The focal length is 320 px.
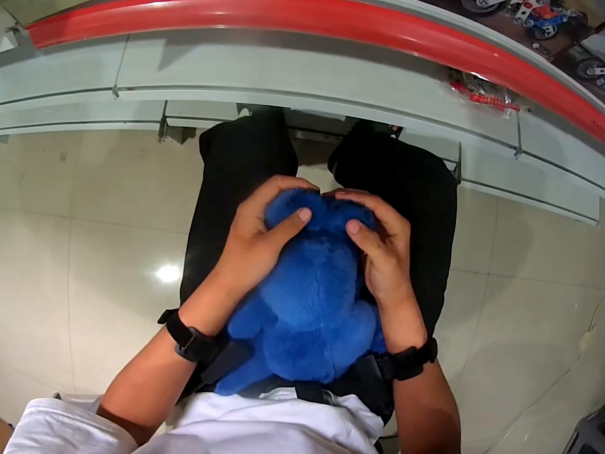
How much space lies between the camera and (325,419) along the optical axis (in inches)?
12.81

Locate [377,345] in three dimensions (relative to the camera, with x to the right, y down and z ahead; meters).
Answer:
(0.102, 0.151, 0.386)

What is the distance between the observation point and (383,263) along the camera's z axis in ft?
1.04

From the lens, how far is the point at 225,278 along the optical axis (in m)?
0.31

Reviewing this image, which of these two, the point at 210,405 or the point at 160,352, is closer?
the point at 160,352

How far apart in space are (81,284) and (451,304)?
53.90 inches

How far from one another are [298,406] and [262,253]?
18.9 cm

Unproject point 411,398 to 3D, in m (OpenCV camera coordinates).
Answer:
(0.141, 0.204, 0.332)

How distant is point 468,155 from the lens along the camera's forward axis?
0.85m

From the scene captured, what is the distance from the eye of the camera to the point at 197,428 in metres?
0.30

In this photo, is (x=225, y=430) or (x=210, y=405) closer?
(x=225, y=430)

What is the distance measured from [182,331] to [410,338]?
0.850 ft

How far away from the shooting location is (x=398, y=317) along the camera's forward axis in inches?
13.54

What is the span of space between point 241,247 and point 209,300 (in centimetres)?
6.7

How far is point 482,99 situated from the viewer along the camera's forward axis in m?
0.52

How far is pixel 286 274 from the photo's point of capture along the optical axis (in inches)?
12.70

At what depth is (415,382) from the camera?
1.093 feet

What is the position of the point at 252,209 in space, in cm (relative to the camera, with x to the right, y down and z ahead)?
(-4.9, -1.8, 31.0)

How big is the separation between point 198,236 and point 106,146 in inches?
32.29

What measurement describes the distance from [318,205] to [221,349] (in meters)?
0.20
